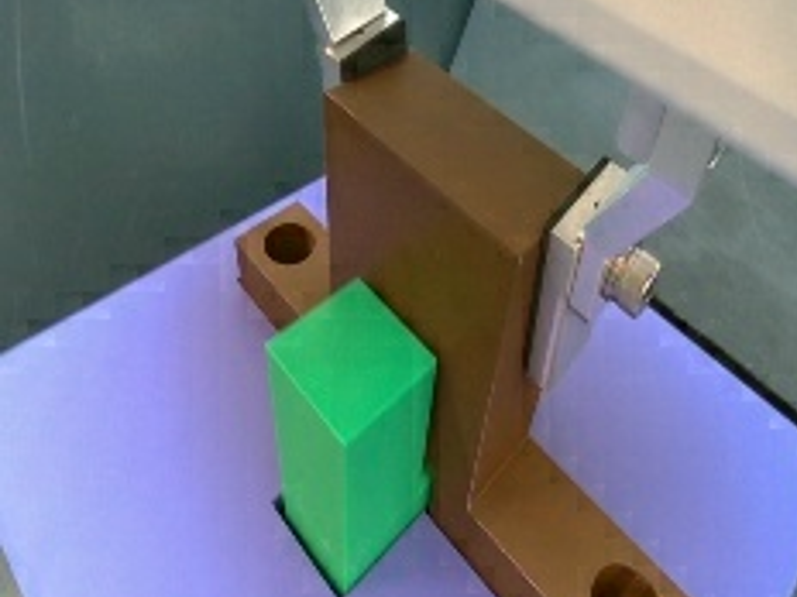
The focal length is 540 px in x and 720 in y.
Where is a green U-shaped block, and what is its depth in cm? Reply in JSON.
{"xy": [352, 389], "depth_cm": 12.6}
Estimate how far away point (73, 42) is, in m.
0.236
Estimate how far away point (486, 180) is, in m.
0.115
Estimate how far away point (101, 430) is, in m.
0.173
